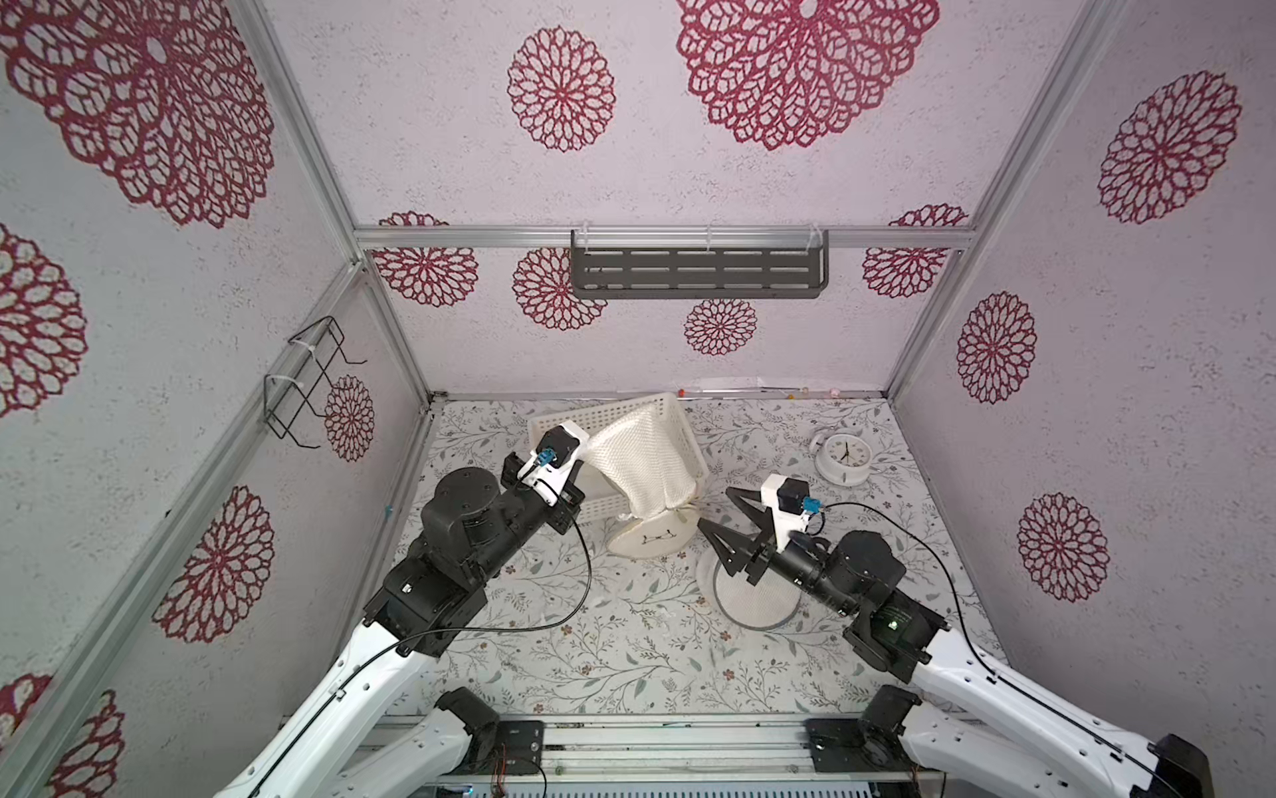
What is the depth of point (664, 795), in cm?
72.1
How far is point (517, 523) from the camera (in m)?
0.522
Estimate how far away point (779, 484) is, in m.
0.566
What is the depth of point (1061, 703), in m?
0.464
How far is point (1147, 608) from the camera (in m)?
0.660
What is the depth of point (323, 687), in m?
0.422
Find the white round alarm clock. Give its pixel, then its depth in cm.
(844, 458), 106.1 cm
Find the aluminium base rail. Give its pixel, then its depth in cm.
(868, 747), 67.0 cm
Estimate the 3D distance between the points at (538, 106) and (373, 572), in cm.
89.0
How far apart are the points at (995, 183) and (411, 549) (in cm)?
110.5
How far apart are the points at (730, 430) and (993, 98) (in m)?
0.735
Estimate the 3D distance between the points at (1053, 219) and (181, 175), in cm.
125.3
